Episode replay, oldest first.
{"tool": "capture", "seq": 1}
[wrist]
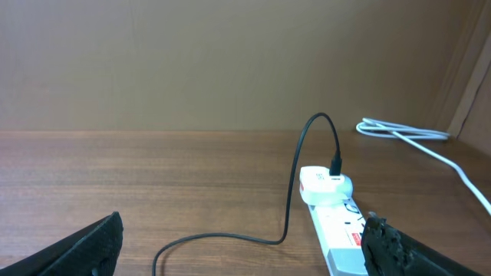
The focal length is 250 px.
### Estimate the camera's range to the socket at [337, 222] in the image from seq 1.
About 319 millimetres

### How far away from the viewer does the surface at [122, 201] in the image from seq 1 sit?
About 391 millimetres

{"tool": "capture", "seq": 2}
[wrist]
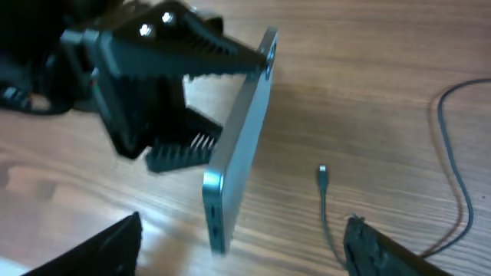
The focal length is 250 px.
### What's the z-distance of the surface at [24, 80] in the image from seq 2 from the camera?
About 174 millimetres

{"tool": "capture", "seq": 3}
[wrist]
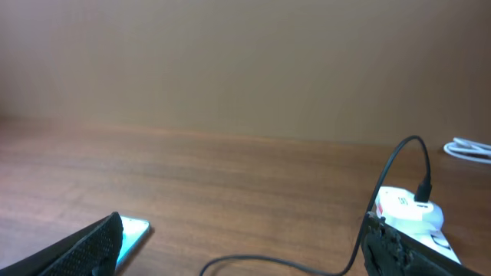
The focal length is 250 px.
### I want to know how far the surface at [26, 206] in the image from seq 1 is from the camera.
About 378 millimetres

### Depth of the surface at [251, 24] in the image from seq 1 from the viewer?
About 540 millimetres

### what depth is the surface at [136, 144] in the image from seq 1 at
About 571 millimetres

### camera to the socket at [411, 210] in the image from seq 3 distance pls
About 309 millimetres

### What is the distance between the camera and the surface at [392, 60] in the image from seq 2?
About 348 millimetres

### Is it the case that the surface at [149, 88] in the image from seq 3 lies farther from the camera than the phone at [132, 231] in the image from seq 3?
Yes

